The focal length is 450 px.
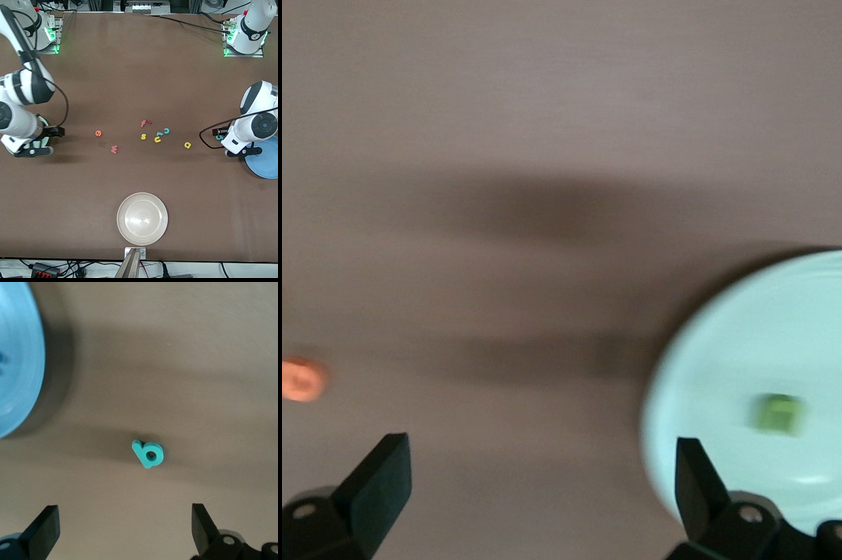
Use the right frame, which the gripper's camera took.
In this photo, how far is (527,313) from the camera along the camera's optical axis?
0.257 meters

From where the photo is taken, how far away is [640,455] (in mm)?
280

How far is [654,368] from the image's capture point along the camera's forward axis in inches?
10.33

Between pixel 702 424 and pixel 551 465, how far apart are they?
99 millimetres

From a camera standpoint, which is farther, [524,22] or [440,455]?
[440,455]

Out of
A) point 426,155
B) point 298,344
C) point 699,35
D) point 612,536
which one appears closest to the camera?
point 699,35

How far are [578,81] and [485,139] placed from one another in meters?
0.054

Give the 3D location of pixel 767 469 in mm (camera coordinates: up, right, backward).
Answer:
(-117, 126, -271)

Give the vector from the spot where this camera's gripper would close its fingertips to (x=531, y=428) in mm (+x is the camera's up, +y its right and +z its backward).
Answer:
(-31, -14, -115)

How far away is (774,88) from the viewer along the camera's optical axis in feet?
0.712

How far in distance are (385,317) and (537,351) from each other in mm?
90

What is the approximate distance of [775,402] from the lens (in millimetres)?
256

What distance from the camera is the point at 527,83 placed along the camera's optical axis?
0.731 ft

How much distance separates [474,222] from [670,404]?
149mm

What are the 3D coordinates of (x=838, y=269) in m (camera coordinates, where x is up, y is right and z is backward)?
(0.006, 0.143, -0.228)

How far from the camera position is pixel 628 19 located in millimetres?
212

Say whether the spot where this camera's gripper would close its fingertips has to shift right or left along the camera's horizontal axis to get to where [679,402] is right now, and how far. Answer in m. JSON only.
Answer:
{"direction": "right", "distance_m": 0.072}

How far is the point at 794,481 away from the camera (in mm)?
272

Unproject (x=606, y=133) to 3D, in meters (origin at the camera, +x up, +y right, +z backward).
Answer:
(0.074, 0.023, -0.228)

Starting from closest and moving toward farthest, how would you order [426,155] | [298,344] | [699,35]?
[699,35] < [426,155] < [298,344]

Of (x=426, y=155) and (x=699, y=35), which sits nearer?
(x=699, y=35)

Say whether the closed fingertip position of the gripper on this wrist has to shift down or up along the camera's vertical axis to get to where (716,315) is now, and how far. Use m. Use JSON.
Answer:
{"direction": "up", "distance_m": 0.042}

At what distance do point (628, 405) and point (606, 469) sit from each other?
4.8 centimetres

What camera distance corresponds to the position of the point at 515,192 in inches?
9.39

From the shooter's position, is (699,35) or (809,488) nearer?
(699,35)

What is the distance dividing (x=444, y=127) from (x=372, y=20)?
2.30 inches

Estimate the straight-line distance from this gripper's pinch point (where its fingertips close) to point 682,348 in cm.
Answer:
10.2
